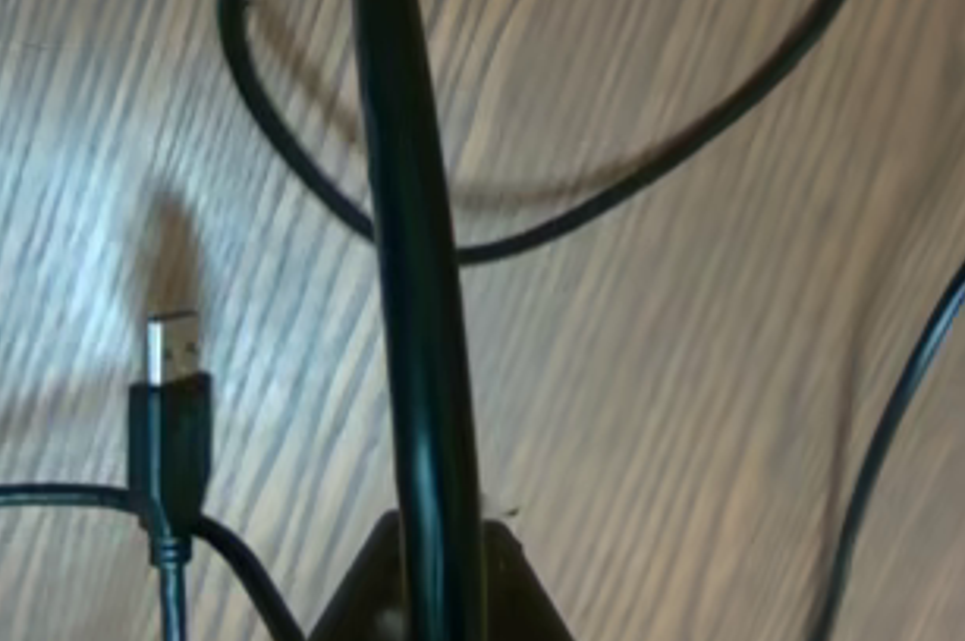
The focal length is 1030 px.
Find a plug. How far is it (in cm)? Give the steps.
Position in the image: (174, 391)
Edge pixels: (130, 439), (209, 439)
Size in the image = 209 - 130 = 79 px
Actual size: about 1.8 cm
Distance = focal length * actual size / size in the image = 1030 * 1.8 / 79 = 23.5 cm
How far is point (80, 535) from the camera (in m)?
0.237
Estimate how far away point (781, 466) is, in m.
0.293
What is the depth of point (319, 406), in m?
0.245
